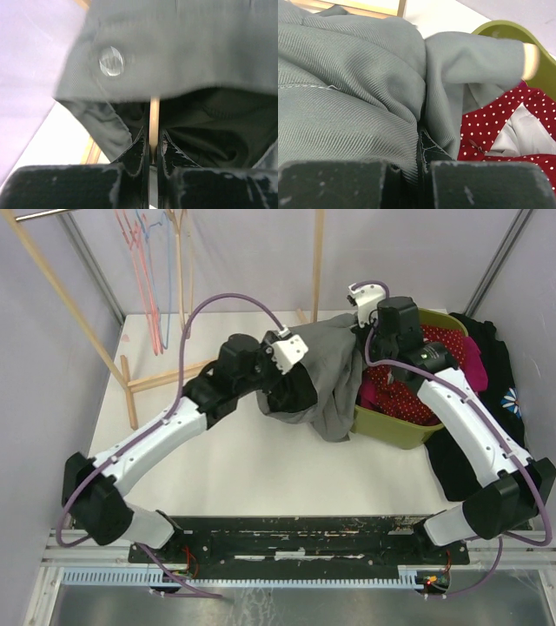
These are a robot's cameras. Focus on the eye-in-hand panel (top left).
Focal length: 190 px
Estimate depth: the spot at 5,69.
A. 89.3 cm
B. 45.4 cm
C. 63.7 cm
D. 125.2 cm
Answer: B
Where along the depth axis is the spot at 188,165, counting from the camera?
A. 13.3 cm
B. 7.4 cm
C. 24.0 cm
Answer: B
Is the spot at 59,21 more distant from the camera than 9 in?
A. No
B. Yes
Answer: B
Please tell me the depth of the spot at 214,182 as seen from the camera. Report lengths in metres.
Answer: 0.031 m
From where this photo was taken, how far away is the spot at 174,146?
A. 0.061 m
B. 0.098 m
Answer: B
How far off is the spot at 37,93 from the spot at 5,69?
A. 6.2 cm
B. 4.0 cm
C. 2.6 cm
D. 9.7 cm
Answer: D
